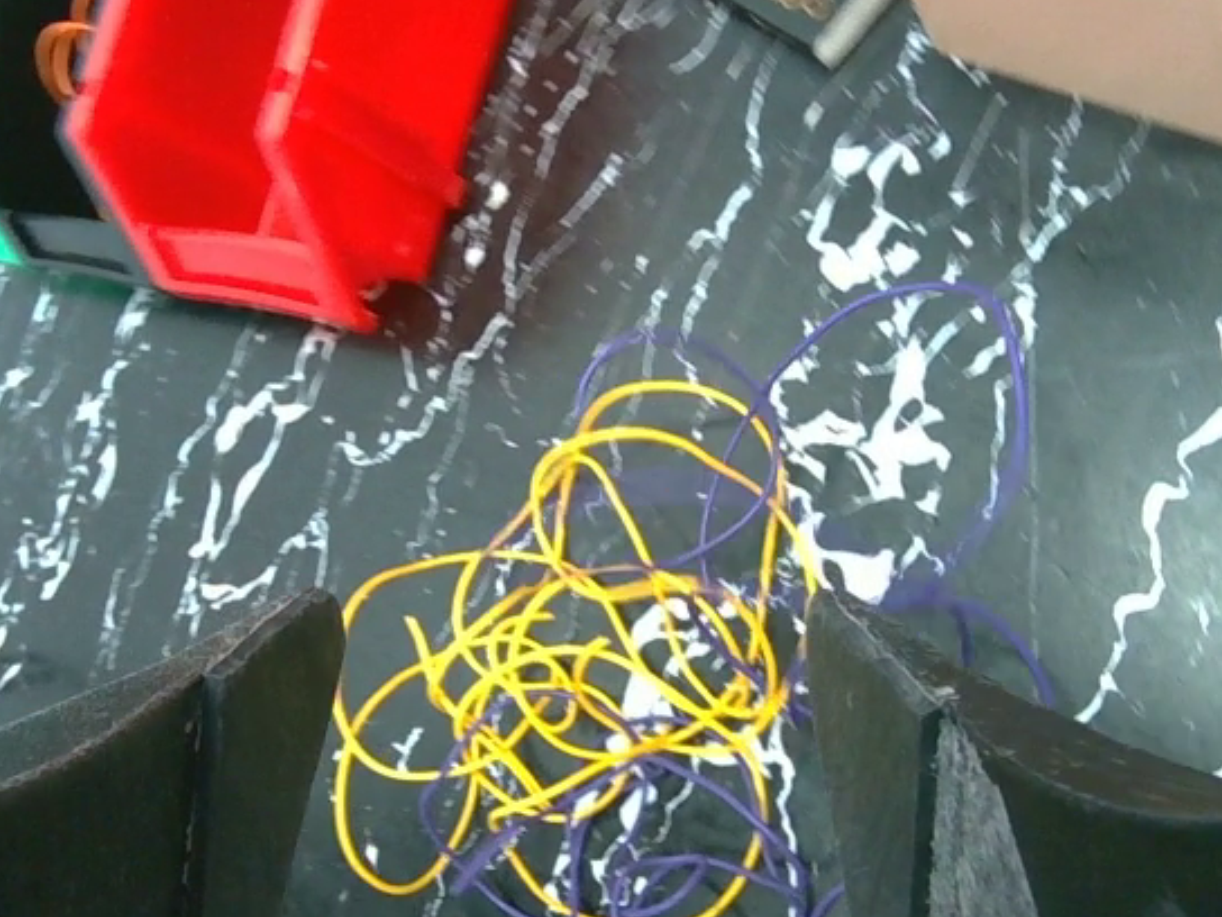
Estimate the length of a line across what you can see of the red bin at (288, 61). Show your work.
Actual span: about 13.5 cm
Opposite edges: (92, 38), (461, 154)
Span in the image = sqrt((461 - 92)^2 + (154 - 38)^2) = 387 px
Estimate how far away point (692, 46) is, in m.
0.297
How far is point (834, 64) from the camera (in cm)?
26.8
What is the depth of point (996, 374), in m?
0.228
